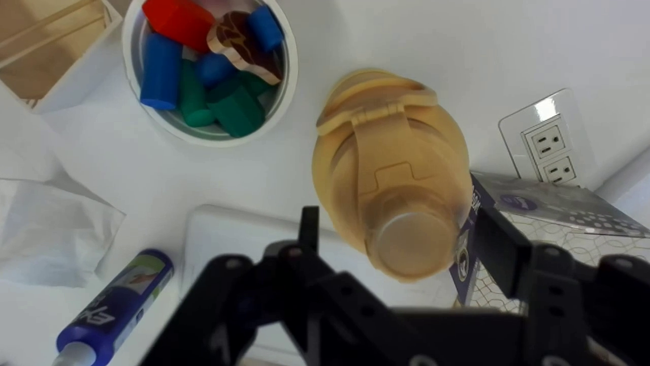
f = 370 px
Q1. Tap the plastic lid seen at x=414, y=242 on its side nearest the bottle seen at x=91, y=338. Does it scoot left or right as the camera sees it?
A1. right

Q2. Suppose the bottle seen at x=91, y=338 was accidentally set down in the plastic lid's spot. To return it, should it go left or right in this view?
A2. left

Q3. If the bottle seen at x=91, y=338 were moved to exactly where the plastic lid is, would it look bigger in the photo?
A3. yes

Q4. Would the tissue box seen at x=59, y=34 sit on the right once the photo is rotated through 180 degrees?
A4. yes

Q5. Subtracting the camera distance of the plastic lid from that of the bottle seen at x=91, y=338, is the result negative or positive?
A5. positive

